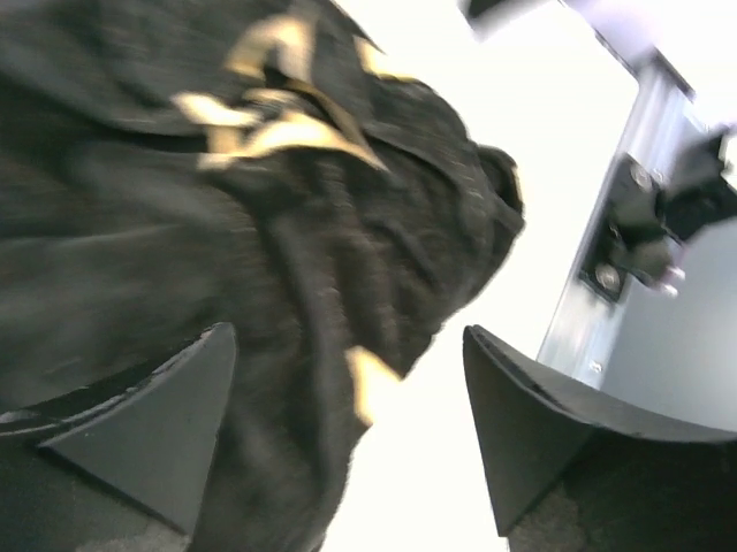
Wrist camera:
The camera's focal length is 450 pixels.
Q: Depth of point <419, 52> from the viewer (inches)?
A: 18.4
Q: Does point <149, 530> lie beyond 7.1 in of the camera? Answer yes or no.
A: no
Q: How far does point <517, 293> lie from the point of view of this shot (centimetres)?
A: 46.7
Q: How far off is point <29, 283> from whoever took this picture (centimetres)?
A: 23.2
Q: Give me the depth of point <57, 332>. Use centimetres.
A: 23.2
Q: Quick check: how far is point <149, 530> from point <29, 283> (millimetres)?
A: 198
